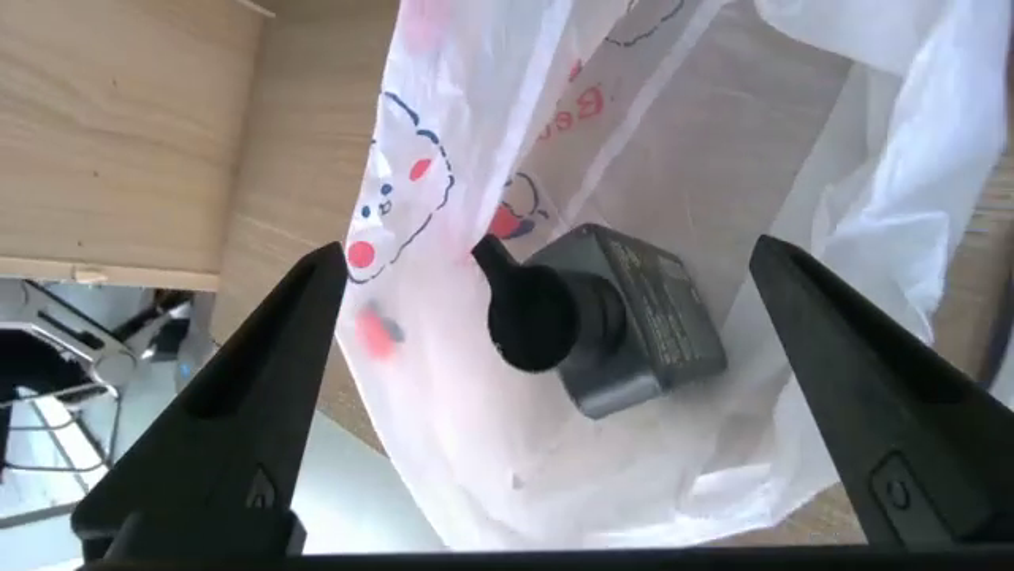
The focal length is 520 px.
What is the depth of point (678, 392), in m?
0.233
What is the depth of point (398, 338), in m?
0.238
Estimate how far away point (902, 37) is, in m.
0.148
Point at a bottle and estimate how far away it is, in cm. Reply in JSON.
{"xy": [596, 316], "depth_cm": 15.3}
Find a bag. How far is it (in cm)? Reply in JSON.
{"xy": [702, 124], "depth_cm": 24.2}
